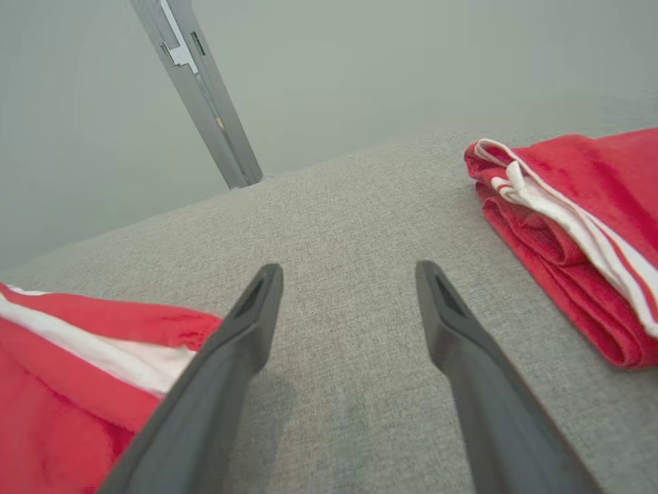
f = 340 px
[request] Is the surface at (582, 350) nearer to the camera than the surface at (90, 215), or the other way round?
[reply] The surface at (582, 350)
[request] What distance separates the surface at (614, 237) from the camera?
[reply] 0.145m
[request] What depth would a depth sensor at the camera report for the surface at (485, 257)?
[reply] 0.186m
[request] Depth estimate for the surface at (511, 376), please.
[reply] 0.067m
